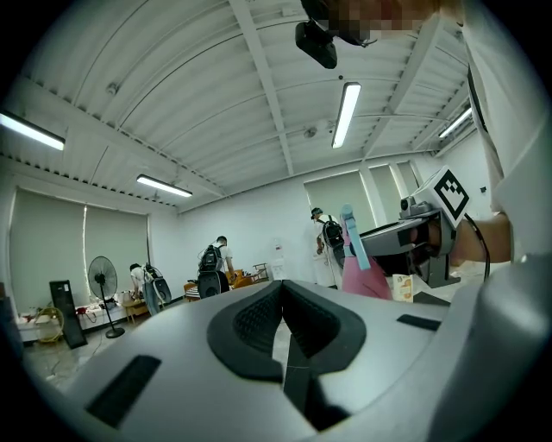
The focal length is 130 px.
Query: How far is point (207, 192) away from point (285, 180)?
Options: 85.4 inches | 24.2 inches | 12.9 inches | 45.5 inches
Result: 85.4 inches
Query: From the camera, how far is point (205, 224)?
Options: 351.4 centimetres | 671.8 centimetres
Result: 351.4 centimetres
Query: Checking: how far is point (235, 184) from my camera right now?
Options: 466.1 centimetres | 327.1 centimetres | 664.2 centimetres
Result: 327.1 centimetres
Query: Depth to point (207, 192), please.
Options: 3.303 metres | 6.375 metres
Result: 3.303 metres
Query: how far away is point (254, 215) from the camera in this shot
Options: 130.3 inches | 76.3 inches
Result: 130.3 inches
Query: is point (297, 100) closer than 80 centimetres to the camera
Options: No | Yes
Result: No
